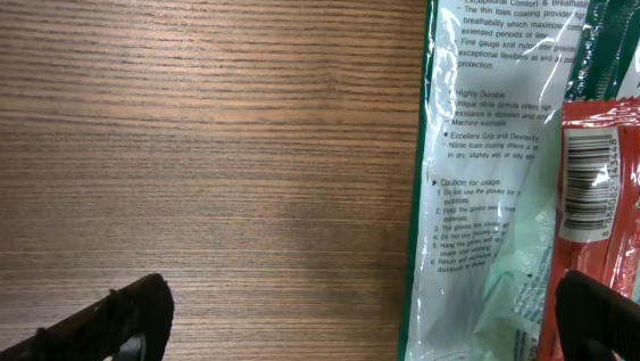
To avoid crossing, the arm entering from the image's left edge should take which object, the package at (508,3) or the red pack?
the package

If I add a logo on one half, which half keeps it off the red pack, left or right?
left

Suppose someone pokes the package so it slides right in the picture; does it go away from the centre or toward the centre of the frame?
away from the centre

